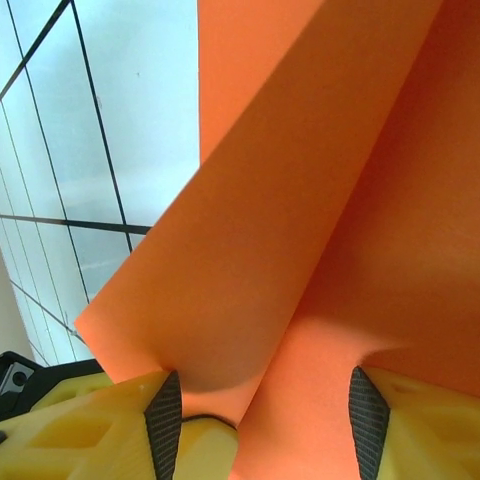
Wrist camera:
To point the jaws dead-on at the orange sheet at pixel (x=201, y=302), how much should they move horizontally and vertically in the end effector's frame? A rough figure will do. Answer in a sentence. Slide 1 centimetre left and 2 centimetres up.
